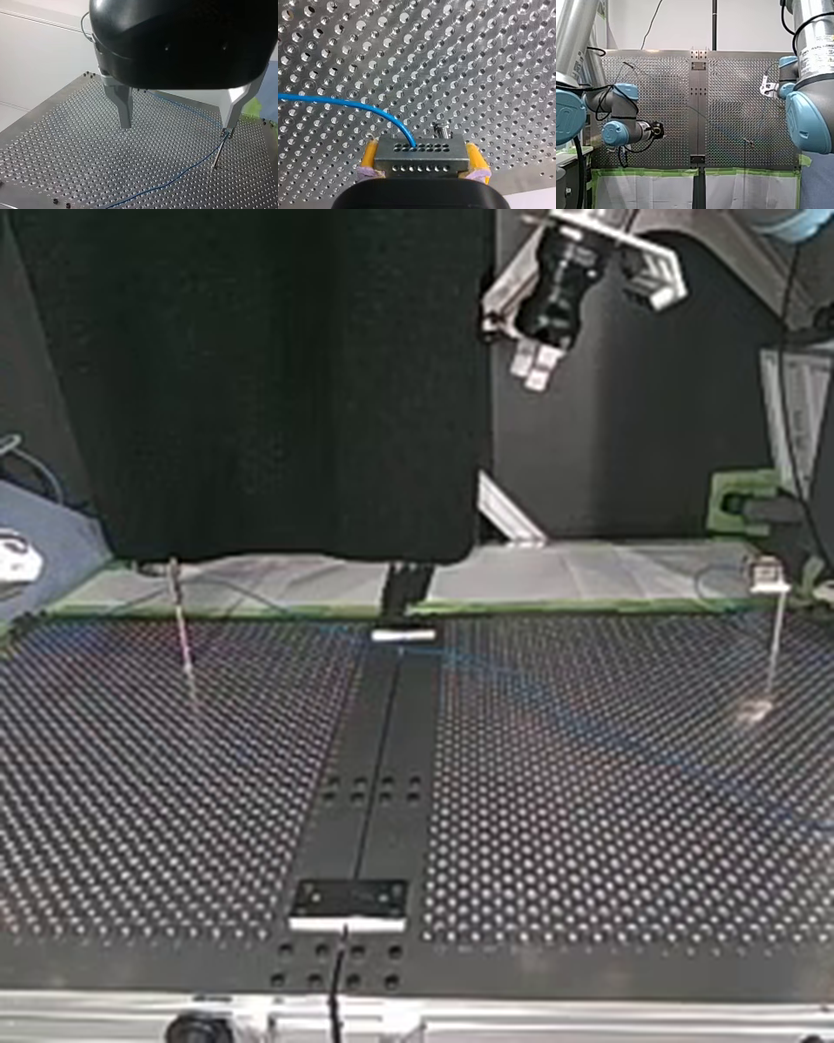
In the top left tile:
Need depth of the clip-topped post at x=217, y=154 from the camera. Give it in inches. 28.6 inches
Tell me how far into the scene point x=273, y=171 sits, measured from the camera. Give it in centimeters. 76.4 centimeters
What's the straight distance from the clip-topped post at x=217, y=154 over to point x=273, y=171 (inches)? 7.8 inches
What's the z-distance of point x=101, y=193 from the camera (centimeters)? 60.8 centimeters
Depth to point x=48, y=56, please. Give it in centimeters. 177.2 centimeters
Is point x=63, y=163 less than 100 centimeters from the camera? yes
